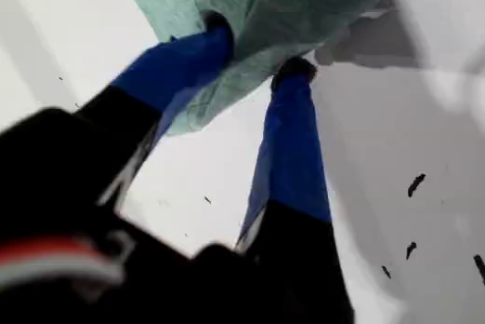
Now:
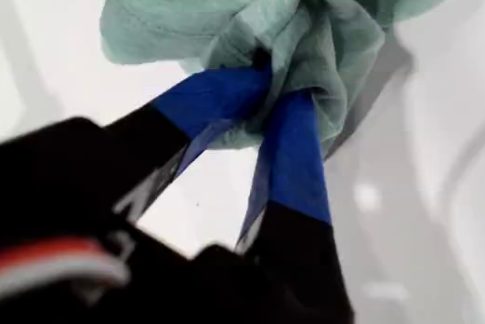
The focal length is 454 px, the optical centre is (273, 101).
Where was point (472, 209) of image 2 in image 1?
out of view
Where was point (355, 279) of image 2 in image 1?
[478, 127]
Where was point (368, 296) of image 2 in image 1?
out of view
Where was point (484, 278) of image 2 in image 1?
out of view
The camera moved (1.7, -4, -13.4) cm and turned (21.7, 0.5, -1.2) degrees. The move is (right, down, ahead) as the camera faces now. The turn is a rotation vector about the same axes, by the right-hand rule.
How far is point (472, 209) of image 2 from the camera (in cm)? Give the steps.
Same point in image 1: out of view, so can't triangulate
Estimated depth ~ 22.8 cm
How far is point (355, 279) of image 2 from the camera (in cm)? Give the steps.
Same point in image 1: (478, 127)
Lens distortion: small
Without the rotation = (478, 127) rotated by (-21.7, -0.5, 1.2) degrees = (491, 317)
Shift in x = 491 - 355 = 136 px
Pixels from centre = 491 - 273 = 218 px
Depth = (focal length * move right - pixels from centre * move ahead) / shift = (454 * 1.7 - 218 * (-13.4)) / 136 = (771.8 - (-2921.2)) / 136 = 3693 / 136 = 27.2 cm
